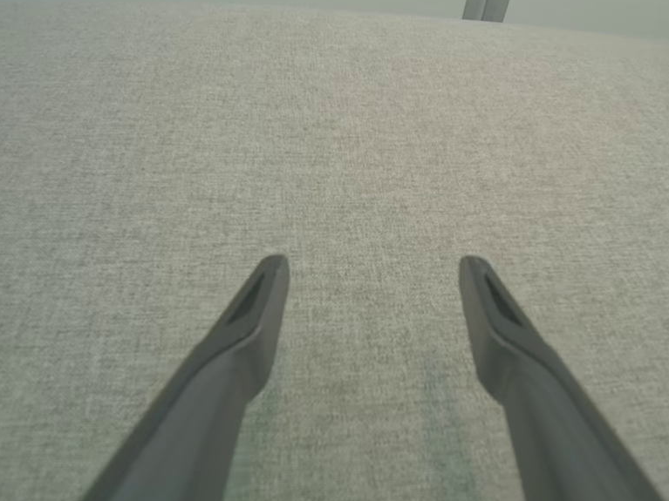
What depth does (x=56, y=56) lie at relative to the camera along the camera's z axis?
0.716 feet

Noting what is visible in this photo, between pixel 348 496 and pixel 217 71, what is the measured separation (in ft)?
0.653

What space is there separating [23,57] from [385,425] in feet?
0.817

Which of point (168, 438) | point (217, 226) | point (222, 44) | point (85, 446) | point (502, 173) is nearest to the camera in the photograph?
point (168, 438)

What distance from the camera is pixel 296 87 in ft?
0.685

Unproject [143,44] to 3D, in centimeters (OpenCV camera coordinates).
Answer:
(-10.3, -11.1, 23.2)

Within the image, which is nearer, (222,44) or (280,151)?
(280,151)

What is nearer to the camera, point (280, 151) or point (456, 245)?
point (456, 245)

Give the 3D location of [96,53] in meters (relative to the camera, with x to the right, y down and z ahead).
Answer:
(-0.123, -0.102, 0.222)

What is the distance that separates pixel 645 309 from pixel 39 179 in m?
0.216

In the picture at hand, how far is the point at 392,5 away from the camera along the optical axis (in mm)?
573

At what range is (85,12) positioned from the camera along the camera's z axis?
10.17 inches

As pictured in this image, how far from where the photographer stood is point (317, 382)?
0.114m

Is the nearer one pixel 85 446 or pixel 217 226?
pixel 85 446

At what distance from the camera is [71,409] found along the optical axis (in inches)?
4.19

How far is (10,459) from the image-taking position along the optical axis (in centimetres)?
9.9

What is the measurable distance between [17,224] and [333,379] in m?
0.115

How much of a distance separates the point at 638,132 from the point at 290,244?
0.189 m

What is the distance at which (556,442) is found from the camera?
64 millimetres

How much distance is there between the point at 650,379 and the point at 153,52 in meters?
0.260

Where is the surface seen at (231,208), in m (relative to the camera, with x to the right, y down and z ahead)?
(-0.036, -0.015, 0.152)

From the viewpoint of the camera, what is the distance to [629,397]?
115mm

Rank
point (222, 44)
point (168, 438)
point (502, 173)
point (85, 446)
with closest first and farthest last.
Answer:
point (168, 438), point (85, 446), point (502, 173), point (222, 44)
